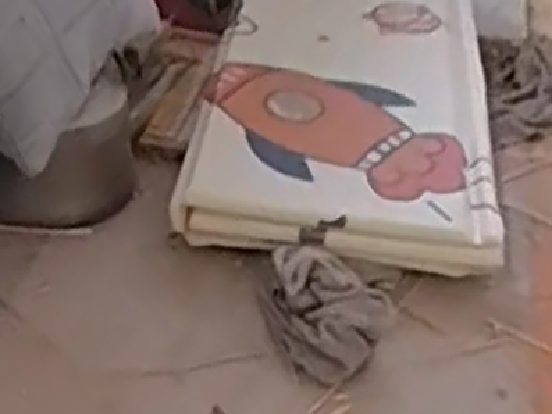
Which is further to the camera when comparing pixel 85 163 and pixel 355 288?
pixel 85 163

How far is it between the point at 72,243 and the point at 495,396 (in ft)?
1.706

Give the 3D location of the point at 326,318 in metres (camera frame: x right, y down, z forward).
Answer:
(0.052, 0.116, 1.145)

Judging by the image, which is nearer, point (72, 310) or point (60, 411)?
point (60, 411)

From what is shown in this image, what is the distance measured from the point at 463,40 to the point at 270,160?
47.3 centimetres

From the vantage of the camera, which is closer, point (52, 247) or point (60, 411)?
point (60, 411)

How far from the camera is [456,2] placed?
5.823ft

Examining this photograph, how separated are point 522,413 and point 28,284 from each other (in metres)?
0.560

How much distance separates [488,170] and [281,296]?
1.164 feet

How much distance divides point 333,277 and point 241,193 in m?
0.173

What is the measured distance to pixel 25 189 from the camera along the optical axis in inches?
52.06

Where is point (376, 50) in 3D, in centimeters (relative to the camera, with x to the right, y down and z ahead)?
(14.1, -22.3, 162.6)

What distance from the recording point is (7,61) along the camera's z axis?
1.189 meters

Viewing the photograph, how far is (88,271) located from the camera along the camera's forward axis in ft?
4.183

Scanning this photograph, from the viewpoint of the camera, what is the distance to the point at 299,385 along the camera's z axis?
1131 millimetres

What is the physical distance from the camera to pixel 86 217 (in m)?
1.372

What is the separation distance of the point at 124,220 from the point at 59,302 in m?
0.160

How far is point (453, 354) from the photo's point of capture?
1174 millimetres

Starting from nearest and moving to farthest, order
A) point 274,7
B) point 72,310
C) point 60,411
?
point 60,411 < point 72,310 < point 274,7

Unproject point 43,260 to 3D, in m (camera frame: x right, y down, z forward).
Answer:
(-0.275, 0.063, 1.283)

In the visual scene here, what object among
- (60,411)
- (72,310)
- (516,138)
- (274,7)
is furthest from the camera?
(274,7)

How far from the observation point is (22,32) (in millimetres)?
1203

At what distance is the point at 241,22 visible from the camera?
5.380 feet
